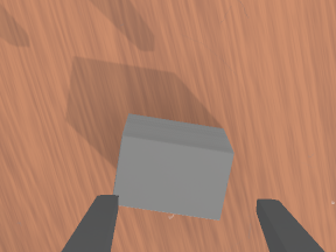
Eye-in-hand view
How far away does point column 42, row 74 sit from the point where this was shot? Approximately 6.8 inches
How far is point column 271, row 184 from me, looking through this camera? Approximately 7.5 inches
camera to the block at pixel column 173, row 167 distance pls Approximately 6.1 inches
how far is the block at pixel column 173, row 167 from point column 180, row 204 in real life Approximately 0.6 inches
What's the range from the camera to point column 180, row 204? Approximately 6.3 inches
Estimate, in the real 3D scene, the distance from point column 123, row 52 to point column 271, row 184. Approximately 3.7 inches
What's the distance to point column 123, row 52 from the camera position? Approximately 6.7 inches
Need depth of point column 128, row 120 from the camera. Approximately 6.7 inches
